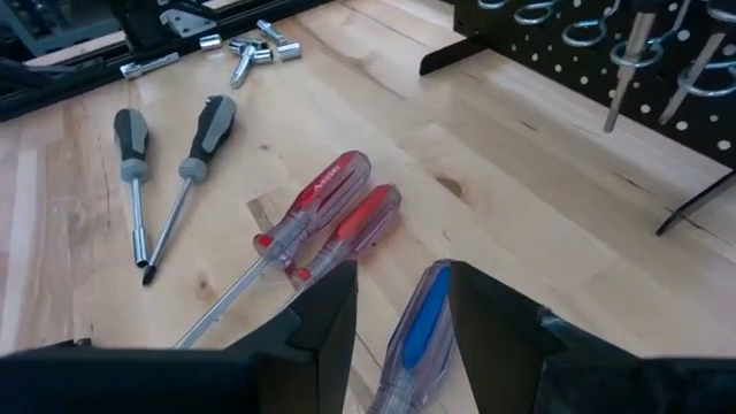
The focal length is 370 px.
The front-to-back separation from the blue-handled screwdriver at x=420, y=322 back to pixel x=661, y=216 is 0.054m.
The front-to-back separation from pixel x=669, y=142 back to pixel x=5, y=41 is 1.597m.
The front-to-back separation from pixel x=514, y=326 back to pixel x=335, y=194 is 0.190m.
